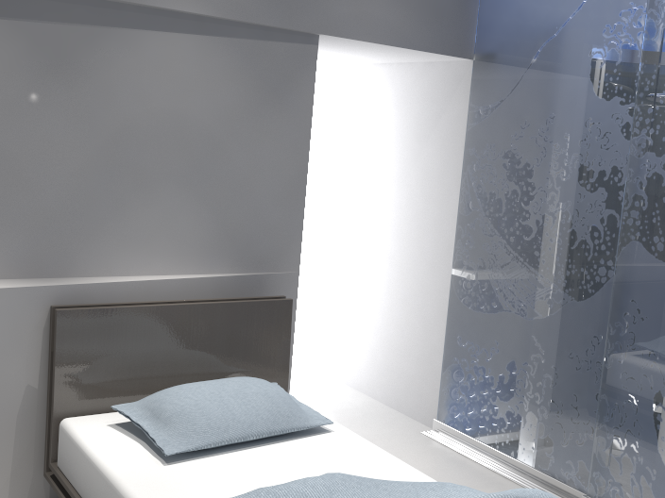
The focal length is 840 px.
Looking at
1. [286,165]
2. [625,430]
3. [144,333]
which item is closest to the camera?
[144,333]

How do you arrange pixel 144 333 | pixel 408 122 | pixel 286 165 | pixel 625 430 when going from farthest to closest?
pixel 408 122, pixel 286 165, pixel 625 430, pixel 144 333

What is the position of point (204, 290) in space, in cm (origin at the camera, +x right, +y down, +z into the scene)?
(-55, 18, 361)

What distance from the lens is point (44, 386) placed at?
3.20 meters

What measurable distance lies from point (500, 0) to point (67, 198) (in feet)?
7.59

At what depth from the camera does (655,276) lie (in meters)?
3.42

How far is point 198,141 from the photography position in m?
3.54

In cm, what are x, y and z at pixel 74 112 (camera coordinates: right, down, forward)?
(-101, -53, 323)

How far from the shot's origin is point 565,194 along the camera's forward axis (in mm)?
3823

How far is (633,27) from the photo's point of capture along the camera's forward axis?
3514mm

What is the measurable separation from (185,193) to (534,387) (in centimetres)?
186

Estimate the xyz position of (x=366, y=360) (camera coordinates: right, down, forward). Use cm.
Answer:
(20, 68, 512)

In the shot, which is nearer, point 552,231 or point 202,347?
point 202,347

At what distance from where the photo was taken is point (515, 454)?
13.4 ft

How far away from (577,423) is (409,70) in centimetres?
215

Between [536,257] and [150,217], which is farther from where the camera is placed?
[536,257]

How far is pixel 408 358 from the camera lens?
4788mm

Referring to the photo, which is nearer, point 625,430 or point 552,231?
point 625,430

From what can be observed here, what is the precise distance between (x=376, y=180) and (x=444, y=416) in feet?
4.73

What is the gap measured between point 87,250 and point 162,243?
32cm

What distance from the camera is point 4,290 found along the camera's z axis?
3.04 metres

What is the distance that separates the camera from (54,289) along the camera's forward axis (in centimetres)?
317

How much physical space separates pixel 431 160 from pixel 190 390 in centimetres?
212
